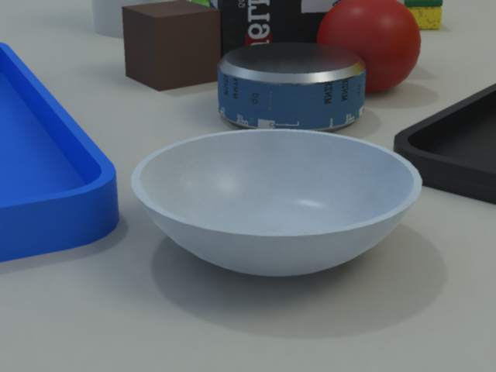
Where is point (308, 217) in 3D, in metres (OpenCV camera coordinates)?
(0.025, 0.013, 0.345)

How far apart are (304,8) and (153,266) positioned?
0.291 m

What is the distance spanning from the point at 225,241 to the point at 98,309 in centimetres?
5.1

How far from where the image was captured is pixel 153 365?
254 millimetres

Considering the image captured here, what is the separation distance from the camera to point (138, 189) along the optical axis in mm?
304

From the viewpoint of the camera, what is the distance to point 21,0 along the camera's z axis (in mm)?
859

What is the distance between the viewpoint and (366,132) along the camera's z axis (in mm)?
461

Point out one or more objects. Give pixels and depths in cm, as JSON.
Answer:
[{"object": "can", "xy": [291, 87], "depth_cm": 44.0}]

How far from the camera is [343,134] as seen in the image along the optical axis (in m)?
0.457

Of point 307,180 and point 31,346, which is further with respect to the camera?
point 307,180

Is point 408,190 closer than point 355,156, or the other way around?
point 408,190

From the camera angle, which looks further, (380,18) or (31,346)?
(380,18)

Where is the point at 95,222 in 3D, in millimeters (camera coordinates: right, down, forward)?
(-61, 15, 331)

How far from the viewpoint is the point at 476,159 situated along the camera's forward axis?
0.412 metres

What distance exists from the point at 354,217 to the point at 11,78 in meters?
0.293

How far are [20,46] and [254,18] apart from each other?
217 mm

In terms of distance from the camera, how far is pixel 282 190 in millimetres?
360

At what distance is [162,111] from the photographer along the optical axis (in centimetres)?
49.8
